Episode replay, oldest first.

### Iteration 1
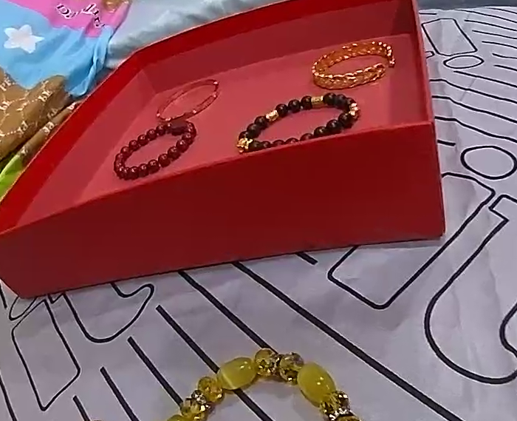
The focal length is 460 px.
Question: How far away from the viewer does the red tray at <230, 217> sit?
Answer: About 17.3cm.

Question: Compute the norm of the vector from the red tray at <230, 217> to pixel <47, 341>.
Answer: Roughly 12.2cm in a straight line.

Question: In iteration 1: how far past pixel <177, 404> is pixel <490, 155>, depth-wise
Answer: I'd say 3.7cm.

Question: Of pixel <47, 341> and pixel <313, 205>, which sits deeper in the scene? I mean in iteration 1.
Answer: That would be pixel <47, 341>.


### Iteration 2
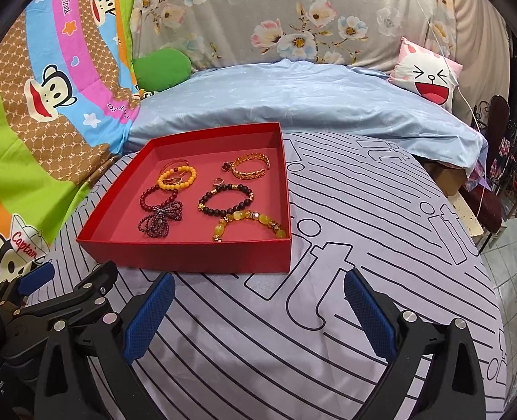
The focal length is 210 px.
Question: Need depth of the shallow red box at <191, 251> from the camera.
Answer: It's 16.3cm away.

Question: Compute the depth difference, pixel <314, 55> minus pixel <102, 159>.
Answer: Roughly 51.9cm farther from the camera.

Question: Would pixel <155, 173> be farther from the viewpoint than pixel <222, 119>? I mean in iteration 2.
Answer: no

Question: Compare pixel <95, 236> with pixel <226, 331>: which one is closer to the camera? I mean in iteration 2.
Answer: Pixel <226, 331> is nearer the lens.

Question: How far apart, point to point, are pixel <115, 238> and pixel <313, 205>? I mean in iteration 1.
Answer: Around 8.9cm, point to point.

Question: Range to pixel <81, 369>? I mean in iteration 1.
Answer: It's 18.7cm away.

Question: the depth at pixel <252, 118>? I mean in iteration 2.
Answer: 45.6cm from the camera.

